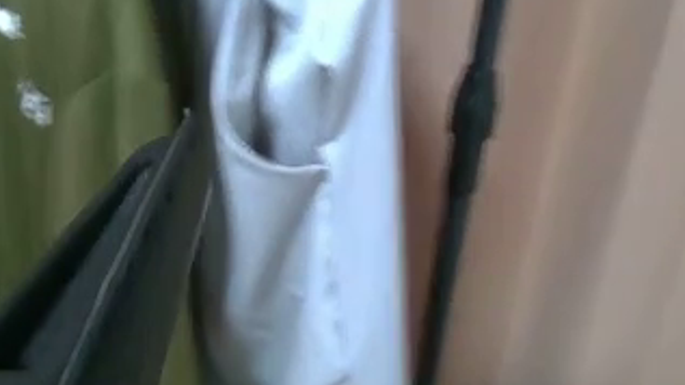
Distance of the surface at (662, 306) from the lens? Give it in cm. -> Maybe 82.1 centimetres.
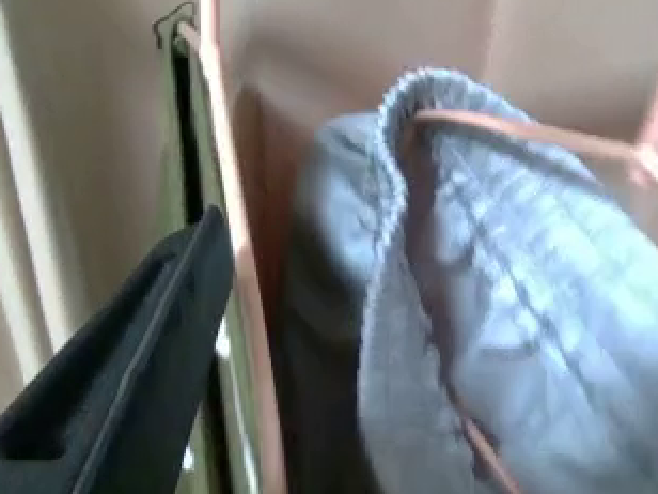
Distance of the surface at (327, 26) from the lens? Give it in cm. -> Maybe 36.9 centimetres.
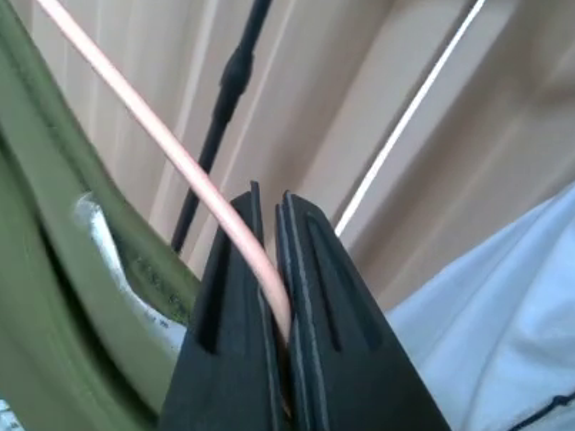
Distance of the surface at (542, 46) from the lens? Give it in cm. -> Maybe 56.0 centimetres.
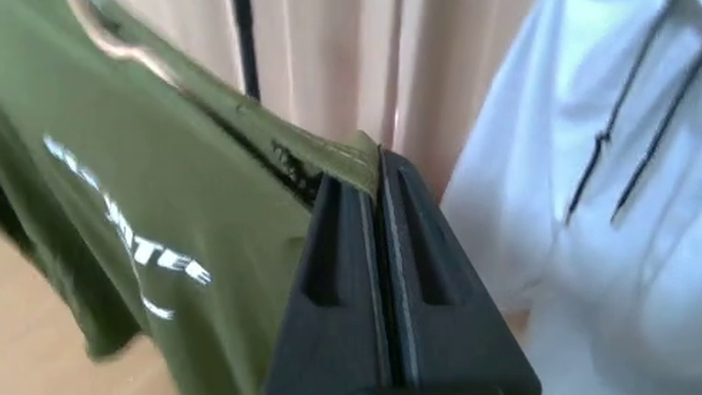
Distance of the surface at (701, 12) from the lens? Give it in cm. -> Maybe 32.2 centimetres.
